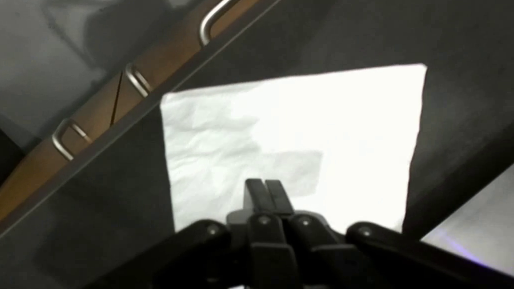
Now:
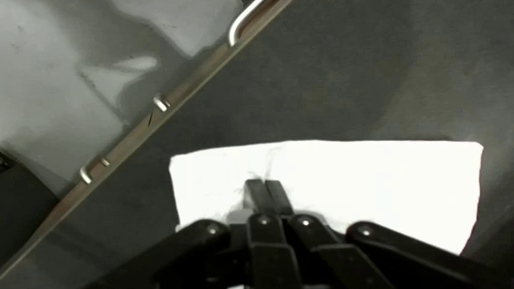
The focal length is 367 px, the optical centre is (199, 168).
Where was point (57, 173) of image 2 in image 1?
[22, 126]
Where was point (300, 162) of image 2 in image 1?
[248, 157]
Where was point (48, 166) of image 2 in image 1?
[14, 119]
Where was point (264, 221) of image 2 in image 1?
on the gripper
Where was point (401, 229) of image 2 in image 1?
[327, 211]
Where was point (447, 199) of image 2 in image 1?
[365, 189]
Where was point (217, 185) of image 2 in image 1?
[178, 173]
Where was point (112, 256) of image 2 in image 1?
[86, 229]
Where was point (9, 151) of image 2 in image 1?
out of view
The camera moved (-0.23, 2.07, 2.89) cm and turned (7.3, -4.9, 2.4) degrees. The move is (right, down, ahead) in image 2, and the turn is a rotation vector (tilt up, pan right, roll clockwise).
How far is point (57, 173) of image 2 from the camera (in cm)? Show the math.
Match in image 1: (22, 126)
Lens distortion: small
Without the rotation = (22, 126) rotated by (-7.3, 4.9, -2.4) degrees = (59, 180)
Parallax in y = 180 − 173 = 7 px, too small to triangulate
Depth by eye ≈ 102.5 cm
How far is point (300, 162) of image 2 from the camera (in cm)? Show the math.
Match in image 1: (248, 157)
Lens distortion: small
Without the rotation = (248, 157) rotated by (-7.3, 4.9, -2.4) degrees = (281, 201)
Parallax in y = 201 − 162 = 39 px
Pixels from centre = 201 − 168 = 33 px
Depth = (focal length × move down − pixels from centre × move ahead) ÷ parallax = (367 × 2.07 − 33 × 2.89) ÷ 39 = (759.69 − 95.37) ÷ 39 = 664.32 ÷ 39 = 17.0 cm
